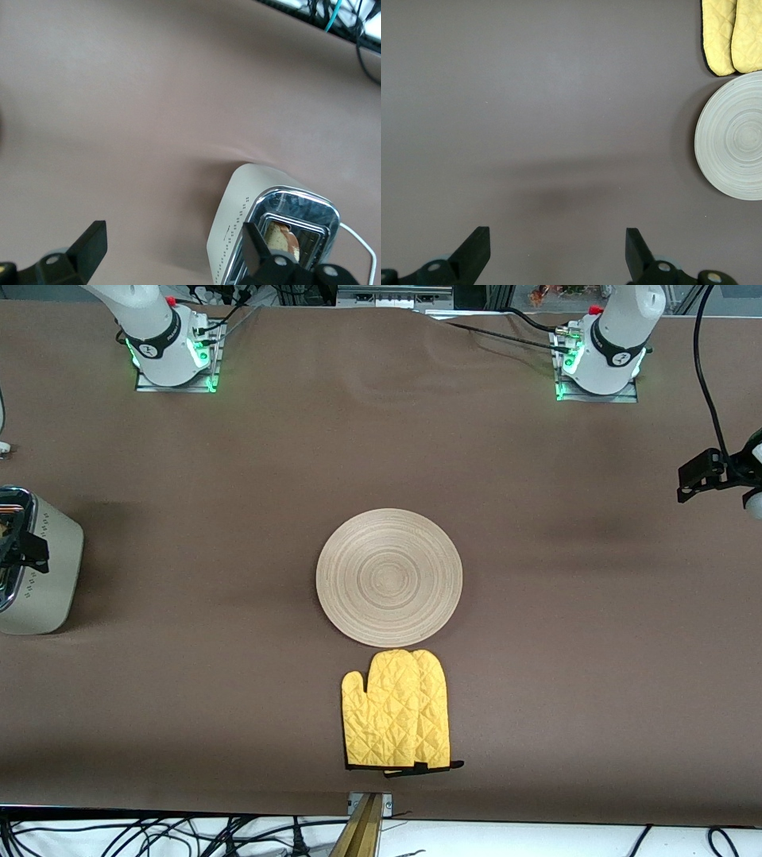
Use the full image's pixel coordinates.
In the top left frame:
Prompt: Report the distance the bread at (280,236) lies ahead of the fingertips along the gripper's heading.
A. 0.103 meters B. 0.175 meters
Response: B

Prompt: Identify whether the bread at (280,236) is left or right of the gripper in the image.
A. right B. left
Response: A

